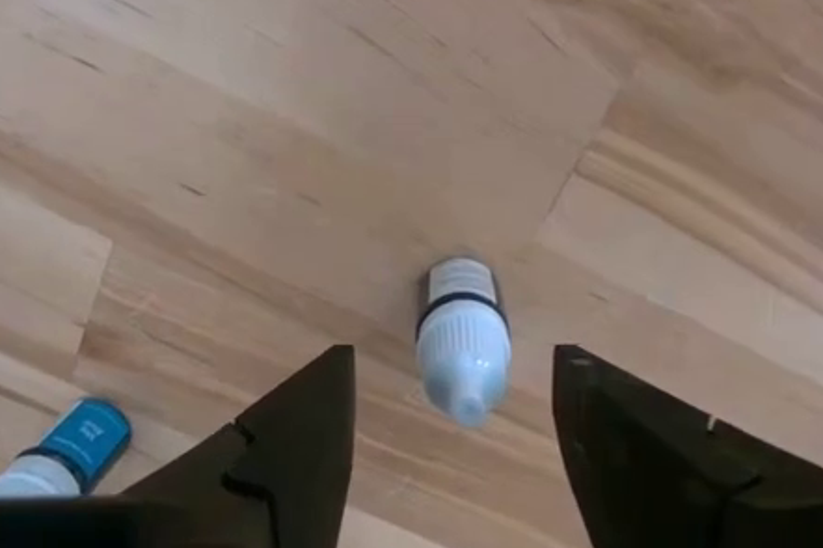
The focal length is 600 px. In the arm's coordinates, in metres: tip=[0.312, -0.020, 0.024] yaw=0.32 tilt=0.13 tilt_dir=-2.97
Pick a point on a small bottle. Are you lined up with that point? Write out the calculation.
Small bottle: at (464, 349)
Going straight down, the gripper lands at: (460, 369)
Offset right in the image ≈ 0.001 m
Offset up in the image ≈ 0.007 m
Image right, in the arm's axes = (cos(yaw), sin(yaw)) = (cos(0.32), sin(0.32)) = (0.949, 0.315)
Image up, in the arm's axes = (-sin(yaw), cos(yaw)) = (-0.315, 0.949)
Move = offset right * image right + offset up * image up = 0.001 * (0.949, 0.315) + 0.007 * (-0.315, 0.949) = (-0.001, 0.007) m
New position = tip + move = (0.312, -0.020) + (-0.001, 0.007) = (0.311, -0.013) m
Length of the move = sqrt((-0.001)^2 + 0.007^2) = 0.007 m
Lined up (within 0.02 m)? 0.007 < 0.02, so yes
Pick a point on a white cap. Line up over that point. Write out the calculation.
White cap: at (34, 478)
Going straight down, the gripper lands at: (460, 369)
Offset right in the image ≈ -0.092 m
Offset up in the image ≈ -0.033 m
Image right, in the arm's axes = (cos(yaw), sin(yaw)) = (cos(0.32), sin(0.32)) = (0.949, 0.315)
Image up, in the arm's axes = (-sin(yaw), cos(yaw)) = (-0.315, 0.949)
Move = offset right * image right + offset up * image up = -0.092 * (0.949, 0.315) + (-0.033) * (-0.315, 0.949) = (-0.077, -0.060) m
New position = tip + move = (0.312, -0.020) + (-0.077, -0.060) = (0.235, -0.080) m
Length of the move = sqrt((-0.077)^2 + (-0.060)^2) = 0.098 m
Lined up already (within 0.02 m)? 0.098 >= 0.02, so no
